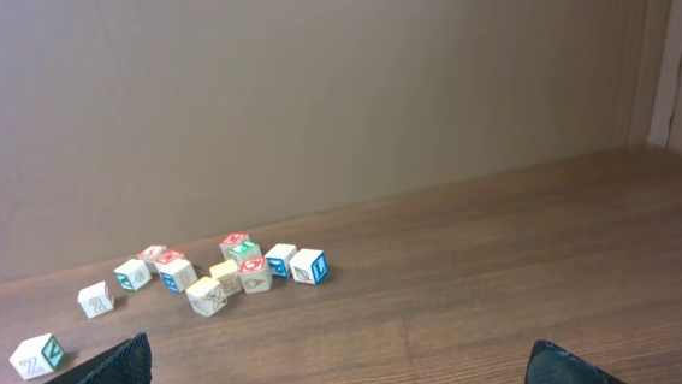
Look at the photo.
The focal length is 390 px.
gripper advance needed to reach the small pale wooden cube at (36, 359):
0.226 m.
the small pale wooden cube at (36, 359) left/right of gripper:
Left.
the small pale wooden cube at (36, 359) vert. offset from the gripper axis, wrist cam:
Down: 0.228 m.
